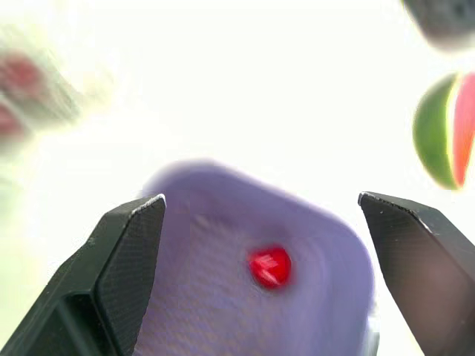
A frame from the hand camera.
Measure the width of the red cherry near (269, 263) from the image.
2.9cm.
